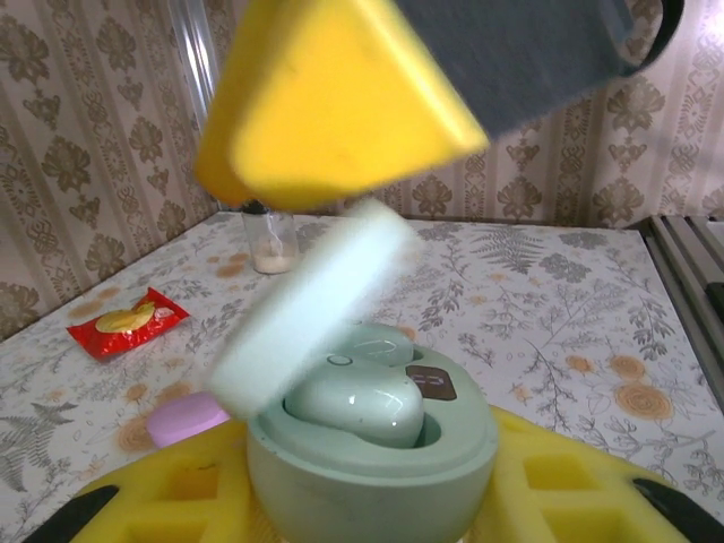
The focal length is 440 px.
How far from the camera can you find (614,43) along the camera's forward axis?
0.244 feet

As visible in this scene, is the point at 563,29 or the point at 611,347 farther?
the point at 611,347

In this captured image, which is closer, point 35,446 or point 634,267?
point 35,446

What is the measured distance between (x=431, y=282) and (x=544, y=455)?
0.472 metres

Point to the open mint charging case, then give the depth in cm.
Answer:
(373, 464), 5.3 cm

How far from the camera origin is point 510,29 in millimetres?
65

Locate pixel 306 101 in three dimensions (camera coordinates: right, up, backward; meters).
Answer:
(-0.009, 0.025, -0.064)

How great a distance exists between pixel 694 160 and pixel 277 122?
716mm

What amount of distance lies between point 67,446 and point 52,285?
0.978 ft

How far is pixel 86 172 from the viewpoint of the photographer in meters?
0.601

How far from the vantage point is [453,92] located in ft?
0.208

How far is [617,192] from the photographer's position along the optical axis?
648 mm

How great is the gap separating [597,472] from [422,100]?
59 millimetres

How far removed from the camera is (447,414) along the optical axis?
0.219ft

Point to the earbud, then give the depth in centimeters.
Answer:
(356, 407), 6.1 centimeters

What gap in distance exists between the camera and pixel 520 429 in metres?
0.075

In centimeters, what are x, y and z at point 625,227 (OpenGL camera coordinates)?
(39.6, 6.8, -66.8)

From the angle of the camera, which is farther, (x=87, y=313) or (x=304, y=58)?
(x=87, y=313)

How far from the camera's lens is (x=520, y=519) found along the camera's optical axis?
0.053 m
